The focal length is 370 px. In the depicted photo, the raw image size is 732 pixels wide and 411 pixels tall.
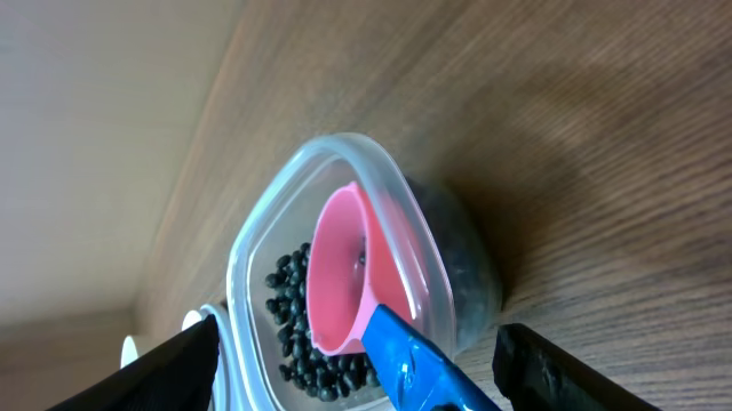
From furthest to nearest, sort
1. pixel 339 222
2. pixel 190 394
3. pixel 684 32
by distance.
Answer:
pixel 339 222
pixel 684 32
pixel 190 394

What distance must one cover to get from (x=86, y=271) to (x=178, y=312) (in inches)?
13.80

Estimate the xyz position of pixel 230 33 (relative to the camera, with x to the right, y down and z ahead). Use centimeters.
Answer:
(-15.4, -20.0, 43.2)

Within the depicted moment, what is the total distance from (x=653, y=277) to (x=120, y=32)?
490 mm

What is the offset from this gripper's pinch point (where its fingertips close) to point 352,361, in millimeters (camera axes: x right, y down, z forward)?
(-5, 47, 97)

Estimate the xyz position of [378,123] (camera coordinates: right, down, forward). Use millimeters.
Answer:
(10, -52, 237)

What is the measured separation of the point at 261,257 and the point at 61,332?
107.0 cm

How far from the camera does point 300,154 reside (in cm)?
16.6

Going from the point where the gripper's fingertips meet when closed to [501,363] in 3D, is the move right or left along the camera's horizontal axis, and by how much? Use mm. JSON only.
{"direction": "right", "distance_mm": 36}

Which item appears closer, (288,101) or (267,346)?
(267,346)

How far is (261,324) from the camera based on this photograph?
0.231 metres

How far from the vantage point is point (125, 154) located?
0.550m

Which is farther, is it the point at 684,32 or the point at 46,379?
the point at 46,379

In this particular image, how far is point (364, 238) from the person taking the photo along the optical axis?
0.188 metres

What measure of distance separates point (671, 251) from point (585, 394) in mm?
93

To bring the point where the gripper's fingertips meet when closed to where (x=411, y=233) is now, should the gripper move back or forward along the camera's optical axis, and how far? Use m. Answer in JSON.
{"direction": "forward", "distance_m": 0.026}

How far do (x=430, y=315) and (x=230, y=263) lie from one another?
15.3 centimetres

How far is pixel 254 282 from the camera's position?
0.777 feet

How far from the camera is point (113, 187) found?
605 millimetres

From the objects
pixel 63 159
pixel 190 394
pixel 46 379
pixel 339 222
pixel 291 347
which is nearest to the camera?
pixel 190 394

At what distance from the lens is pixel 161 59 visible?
0.434m

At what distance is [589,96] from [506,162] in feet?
0.137

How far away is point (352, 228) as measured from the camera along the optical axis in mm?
185

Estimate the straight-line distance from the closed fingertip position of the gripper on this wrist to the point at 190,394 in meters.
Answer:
0.041

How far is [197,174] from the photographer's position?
538 mm

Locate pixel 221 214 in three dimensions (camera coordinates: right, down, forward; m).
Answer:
(-0.176, 0.012, 0.462)

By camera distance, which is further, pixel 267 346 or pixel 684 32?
pixel 267 346
